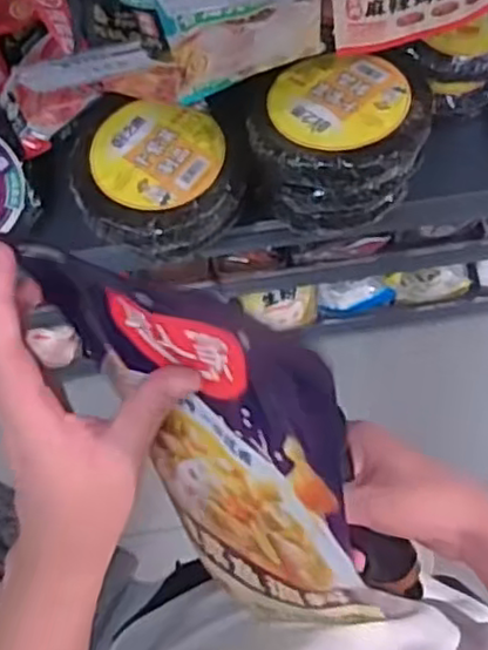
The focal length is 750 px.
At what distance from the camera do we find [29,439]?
353mm

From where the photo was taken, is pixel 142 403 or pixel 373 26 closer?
pixel 142 403

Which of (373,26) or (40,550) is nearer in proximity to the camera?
(40,550)

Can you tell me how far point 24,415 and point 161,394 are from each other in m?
0.060

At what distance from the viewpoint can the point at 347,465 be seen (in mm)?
478

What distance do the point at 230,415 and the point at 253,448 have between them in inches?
0.72

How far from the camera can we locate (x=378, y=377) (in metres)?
1.584

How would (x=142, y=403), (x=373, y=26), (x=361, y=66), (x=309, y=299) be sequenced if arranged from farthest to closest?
(x=309, y=299)
(x=361, y=66)
(x=373, y=26)
(x=142, y=403)

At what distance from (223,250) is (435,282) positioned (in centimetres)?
52.5

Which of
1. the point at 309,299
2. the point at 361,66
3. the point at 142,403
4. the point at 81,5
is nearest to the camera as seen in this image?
the point at 142,403

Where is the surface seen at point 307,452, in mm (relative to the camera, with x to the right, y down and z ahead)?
(28, 54, 329)

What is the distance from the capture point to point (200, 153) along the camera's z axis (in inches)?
34.45

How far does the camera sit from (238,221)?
951 mm

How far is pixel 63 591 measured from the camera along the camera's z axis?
1.313 feet

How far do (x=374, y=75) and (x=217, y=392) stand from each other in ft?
1.929

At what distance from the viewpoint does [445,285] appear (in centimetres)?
137.5

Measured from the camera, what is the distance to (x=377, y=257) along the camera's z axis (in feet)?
3.983

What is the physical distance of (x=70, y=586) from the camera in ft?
1.315

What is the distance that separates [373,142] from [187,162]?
8.79 inches

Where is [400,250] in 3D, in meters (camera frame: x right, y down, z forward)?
(0.255, -0.121, 1.200)

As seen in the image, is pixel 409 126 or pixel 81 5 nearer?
pixel 81 5

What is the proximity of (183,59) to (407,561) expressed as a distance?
48.7cm

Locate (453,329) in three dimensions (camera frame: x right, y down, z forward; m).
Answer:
(0.450, 0.009, 1.596)
